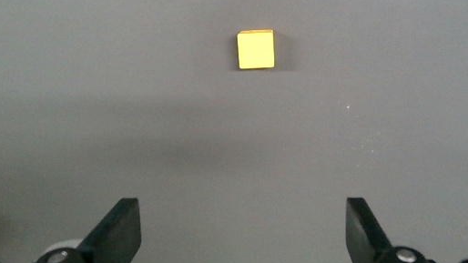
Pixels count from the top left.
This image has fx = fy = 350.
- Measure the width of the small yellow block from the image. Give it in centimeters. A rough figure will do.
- 5 centimetres
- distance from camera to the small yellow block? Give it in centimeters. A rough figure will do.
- 49 centimetres
